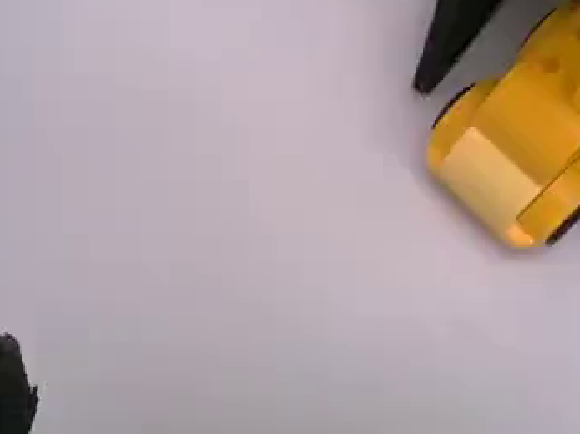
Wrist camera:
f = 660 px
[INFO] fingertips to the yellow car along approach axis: 119 mm
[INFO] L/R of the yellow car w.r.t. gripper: Right
